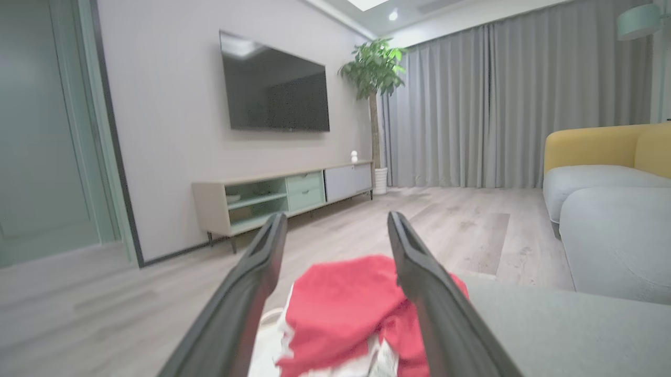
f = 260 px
**Is the TV console at pixel (283, 196) nearer to the point the photo was taken from than the garment at pixel (341, 309)? Return a boolean.**
False

**How much distance separates the camera from the surface at (72, 43)? Reply in plain English.**
2.00 m from the camera.

**Can you tell if the surface at (311, 143) is closer to the camera than the surface at (375, 320)? Return a boolean.**
False

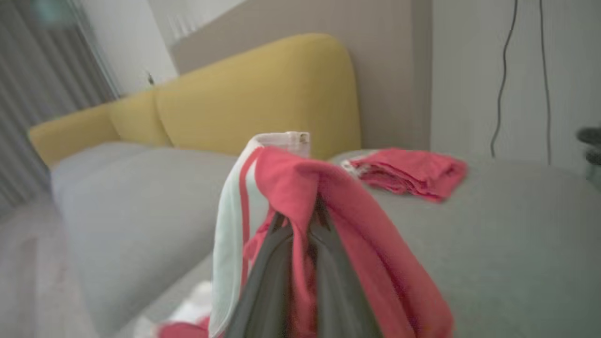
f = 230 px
**Is the surface at (380, 183) nearer to the point the photo was taken from than the surface at (65, 122)? Return a boolean.**
True

**How much distance separates the camera from the surface at (447, 288)? Reply in plain English.**
0.23 m from the camera.

**Can you tell if the surface at (146, 26) is closer to the camera than the surface at (93, 85)? Return a boolean.**
True

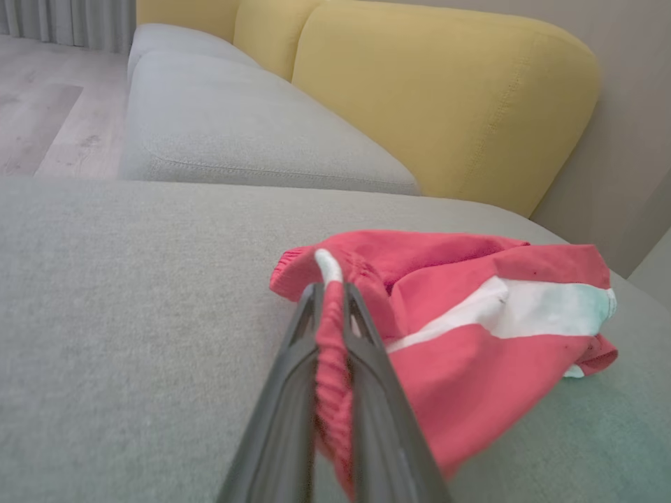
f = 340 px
**Is the yellow backrest at pixel (442, 91) nearer to the point the photo was taken from than the surface at (24, 332)? Return a boolean.**
False

**How much distance separates the camera from the surface at (315, 33)? Reply in plain English.**
1.33 m from the camera.

**Can you tell if the surface at (29, 139) is closer to the camera than the surface at (635, 435)? Return a boolean.**
False

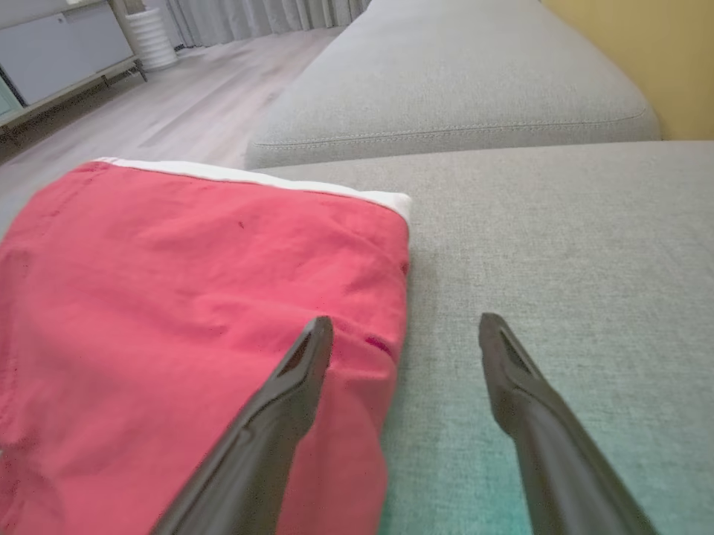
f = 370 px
**Is the surface at (117, 52) nearer to the point the photo was taken from than the red cloth at pixel (176, 311)? Return a boolean.**
False

**How much distance separates the camera from the surface at (52, 487)? Reply in plain English.**
0.11 m from the camera.

**Can you tell if the surface at (443, 137) is closer to the camera than the surface at (491, 473)? Return a boolean.**
False

